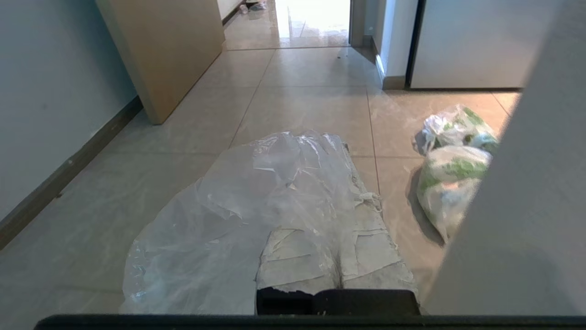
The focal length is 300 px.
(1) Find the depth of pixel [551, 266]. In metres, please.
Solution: 0.282 metres
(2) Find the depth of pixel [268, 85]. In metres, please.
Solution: 1.712 metres
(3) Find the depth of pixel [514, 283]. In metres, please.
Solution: 0.340 metres
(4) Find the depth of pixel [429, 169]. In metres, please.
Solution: 0.947 metres
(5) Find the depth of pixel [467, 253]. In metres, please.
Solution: 0.465 metres
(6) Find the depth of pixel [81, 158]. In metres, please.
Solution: 1.235 metres
